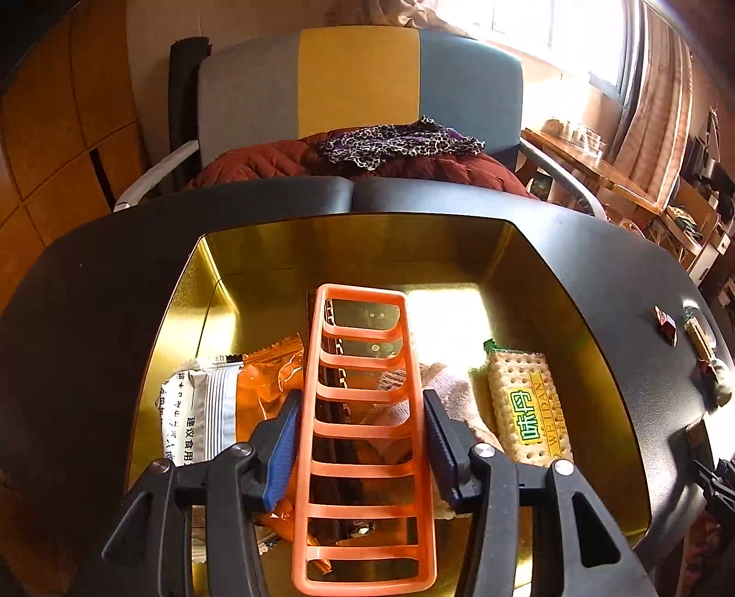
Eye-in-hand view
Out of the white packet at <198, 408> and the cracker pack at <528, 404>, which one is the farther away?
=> The cracker pack
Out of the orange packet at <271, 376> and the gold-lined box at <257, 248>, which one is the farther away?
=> The gold-lined box
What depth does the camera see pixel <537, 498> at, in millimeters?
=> Roughly 60mm
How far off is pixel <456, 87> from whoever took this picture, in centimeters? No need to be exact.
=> Roughly 63cm
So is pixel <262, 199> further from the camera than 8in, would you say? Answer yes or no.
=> Yes
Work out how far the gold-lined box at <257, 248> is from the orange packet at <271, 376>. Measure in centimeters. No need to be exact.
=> Roughly 14cm
